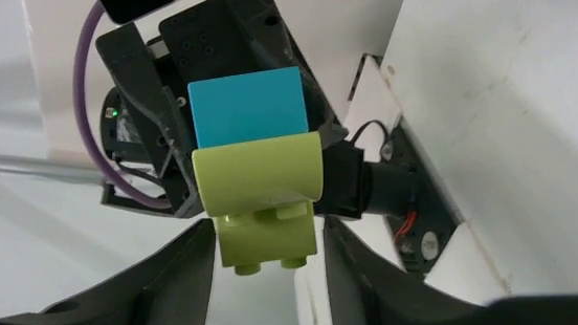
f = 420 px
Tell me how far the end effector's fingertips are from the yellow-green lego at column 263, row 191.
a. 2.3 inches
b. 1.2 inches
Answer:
b
